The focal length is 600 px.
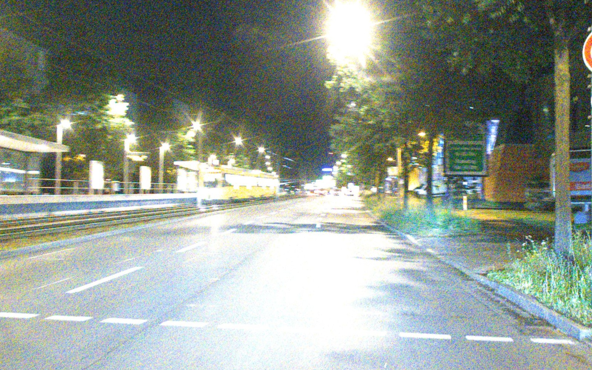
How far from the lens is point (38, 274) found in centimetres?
1046

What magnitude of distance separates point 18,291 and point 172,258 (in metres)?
4.82

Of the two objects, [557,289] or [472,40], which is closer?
[557,289]

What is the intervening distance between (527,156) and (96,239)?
46.9 metres

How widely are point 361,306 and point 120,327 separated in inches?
132

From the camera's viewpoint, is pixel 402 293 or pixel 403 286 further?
pixel 403 286

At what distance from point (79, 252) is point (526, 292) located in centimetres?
967

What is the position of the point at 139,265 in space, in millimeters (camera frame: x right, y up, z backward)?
(-3124, -1533, -12002)

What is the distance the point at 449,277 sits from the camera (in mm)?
11508

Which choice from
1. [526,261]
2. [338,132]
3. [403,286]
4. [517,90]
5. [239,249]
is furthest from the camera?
[338,132]

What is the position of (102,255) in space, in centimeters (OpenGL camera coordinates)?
(-433, -151, -1343)

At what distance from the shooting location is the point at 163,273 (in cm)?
1114

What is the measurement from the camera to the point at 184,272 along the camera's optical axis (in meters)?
11.4

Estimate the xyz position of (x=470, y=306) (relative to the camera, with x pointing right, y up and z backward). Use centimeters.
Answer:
(246, -163, -853)

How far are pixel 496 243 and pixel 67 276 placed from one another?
1218cm

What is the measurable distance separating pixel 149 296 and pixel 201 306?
3.30 feet

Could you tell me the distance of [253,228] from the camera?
2441 cm

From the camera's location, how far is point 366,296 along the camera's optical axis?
9.10m

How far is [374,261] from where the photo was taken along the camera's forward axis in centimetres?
1403

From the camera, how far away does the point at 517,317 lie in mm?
7921

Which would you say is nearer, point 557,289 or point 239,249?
point 557,289

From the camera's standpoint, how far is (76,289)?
9180mm

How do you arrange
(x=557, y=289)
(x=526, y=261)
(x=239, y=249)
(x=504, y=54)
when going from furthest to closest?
(x=239, y=249) > (x=504, y=54) > (x=526, y=261) > (x=557, y=289)
